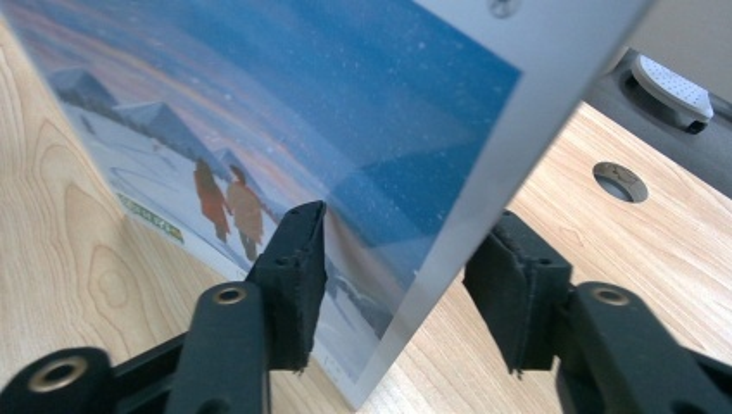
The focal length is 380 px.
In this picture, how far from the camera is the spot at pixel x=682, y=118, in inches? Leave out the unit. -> 63.5
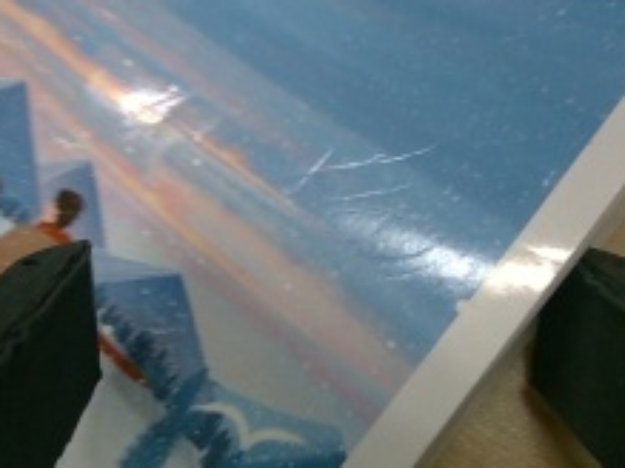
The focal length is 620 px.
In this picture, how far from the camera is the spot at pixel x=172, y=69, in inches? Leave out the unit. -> 5.0
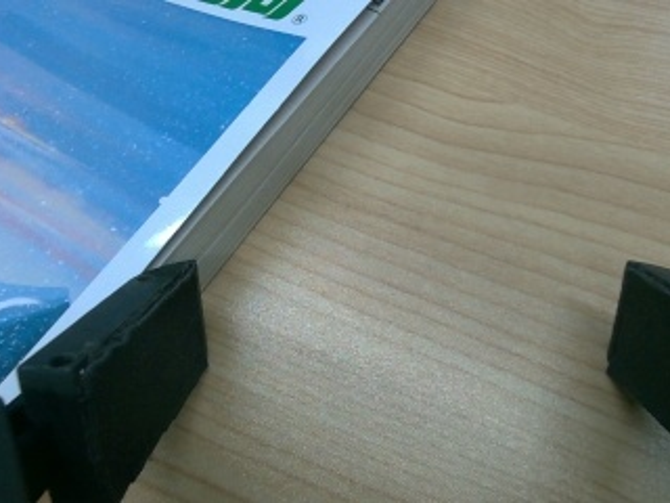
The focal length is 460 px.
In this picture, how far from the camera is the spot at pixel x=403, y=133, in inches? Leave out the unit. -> 5.0
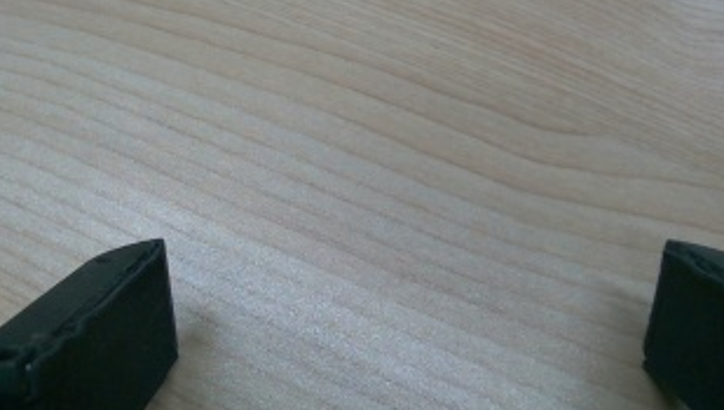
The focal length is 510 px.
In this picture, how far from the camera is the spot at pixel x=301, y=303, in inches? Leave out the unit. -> 4.0
